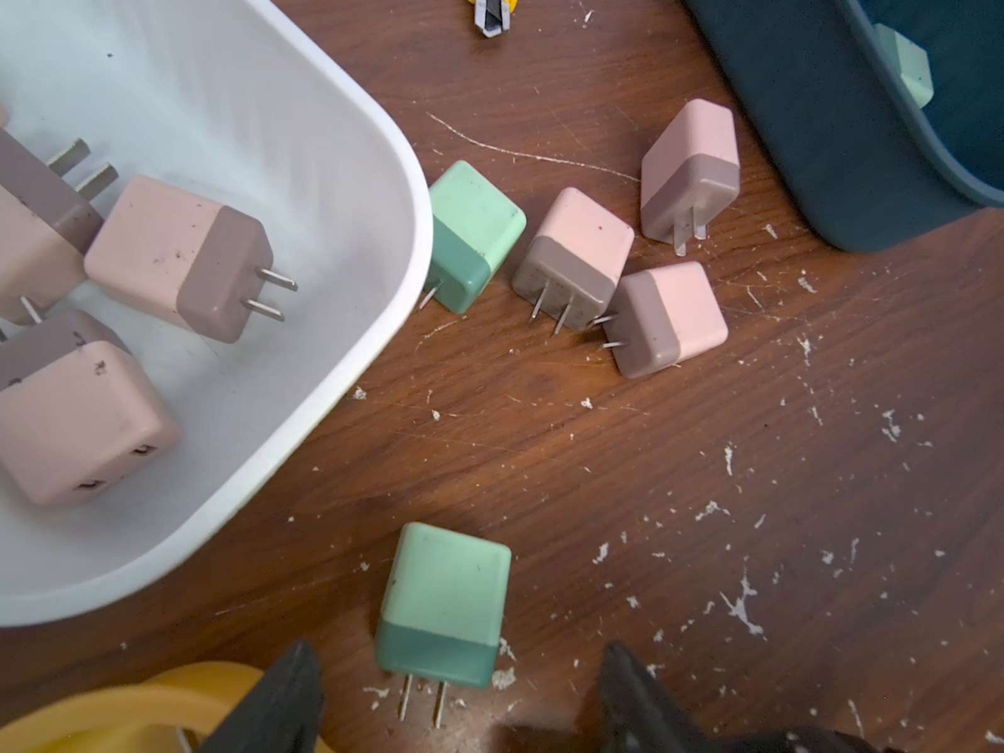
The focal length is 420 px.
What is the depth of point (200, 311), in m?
0.144
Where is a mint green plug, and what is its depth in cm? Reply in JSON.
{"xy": [446, 592], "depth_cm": 14.4}
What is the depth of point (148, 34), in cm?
16.3
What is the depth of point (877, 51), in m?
0.195
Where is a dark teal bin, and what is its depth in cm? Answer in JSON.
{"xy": [889, 168], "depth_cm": 20.8}
